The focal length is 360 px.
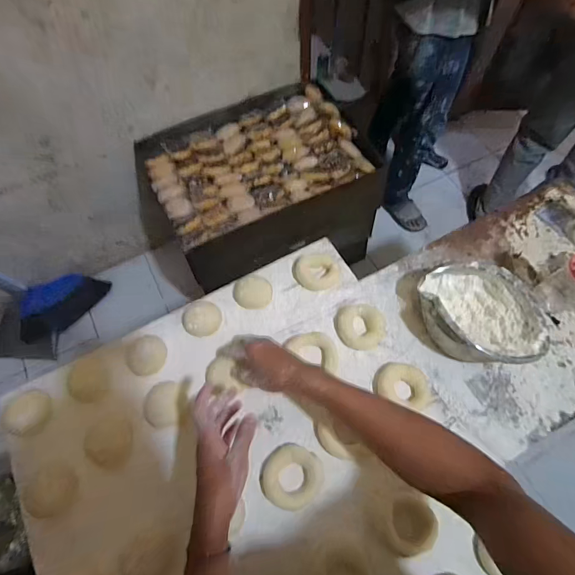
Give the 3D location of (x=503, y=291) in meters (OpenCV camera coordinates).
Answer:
(0.378, 0.008, 0.621)

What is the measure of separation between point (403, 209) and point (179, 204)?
38.90 inches

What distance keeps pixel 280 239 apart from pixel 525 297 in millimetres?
760

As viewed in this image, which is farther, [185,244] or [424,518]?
[185,244]

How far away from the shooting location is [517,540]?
28.5 centimetres

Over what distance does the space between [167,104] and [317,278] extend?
2.995ft

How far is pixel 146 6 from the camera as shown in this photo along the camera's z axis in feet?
3.166

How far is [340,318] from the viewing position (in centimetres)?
57.2

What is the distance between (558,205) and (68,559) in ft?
3.399

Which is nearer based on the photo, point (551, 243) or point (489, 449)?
point (489, 449)

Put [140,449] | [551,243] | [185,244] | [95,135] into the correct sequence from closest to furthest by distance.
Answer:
[140,449], [551,243], [185,244], [95,135]

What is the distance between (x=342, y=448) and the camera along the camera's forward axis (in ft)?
1.611

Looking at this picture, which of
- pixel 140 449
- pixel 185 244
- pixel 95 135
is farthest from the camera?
pixel 95 135

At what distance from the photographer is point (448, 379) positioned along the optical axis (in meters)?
0.620

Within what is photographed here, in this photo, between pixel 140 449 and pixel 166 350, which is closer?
pixel 140 449

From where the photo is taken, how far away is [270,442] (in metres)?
0.508

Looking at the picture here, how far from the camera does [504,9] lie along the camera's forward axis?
1.505 metres

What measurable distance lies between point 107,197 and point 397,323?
3.866 ft

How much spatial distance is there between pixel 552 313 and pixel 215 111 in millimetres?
1157

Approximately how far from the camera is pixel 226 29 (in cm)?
109.5

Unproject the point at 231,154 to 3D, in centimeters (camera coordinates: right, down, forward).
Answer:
(-18.4, -43.8, 121.9)

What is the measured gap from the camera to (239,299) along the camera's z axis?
0.592 m

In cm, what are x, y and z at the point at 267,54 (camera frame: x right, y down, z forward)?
(-6.1, -74.3, 119.0)
